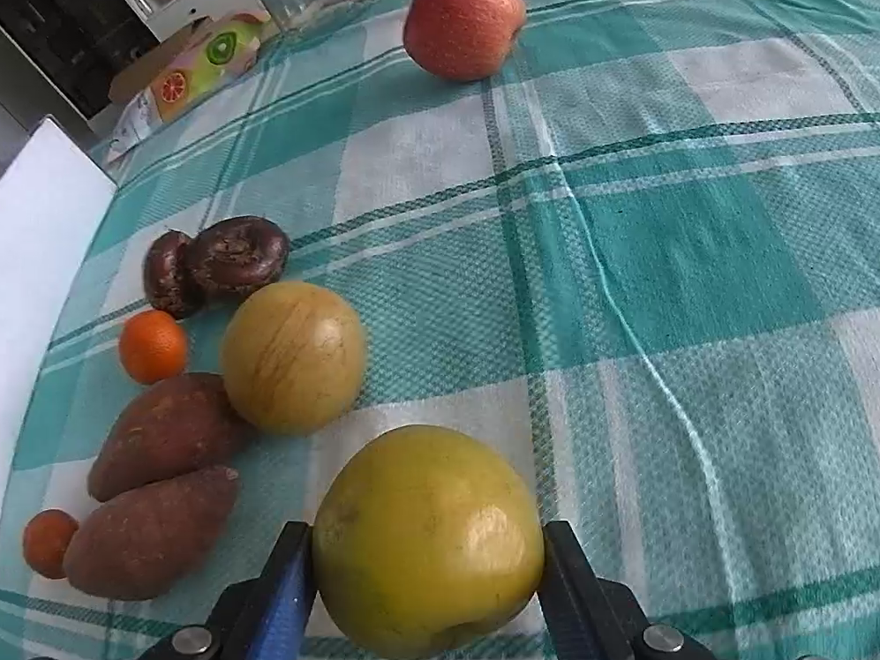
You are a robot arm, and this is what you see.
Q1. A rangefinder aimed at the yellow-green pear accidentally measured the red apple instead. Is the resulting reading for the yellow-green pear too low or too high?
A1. Too high.

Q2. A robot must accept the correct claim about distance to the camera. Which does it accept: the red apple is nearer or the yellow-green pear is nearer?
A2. The yellow-green pear is nearer.

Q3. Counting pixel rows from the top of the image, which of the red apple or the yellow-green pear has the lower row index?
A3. The red apple.

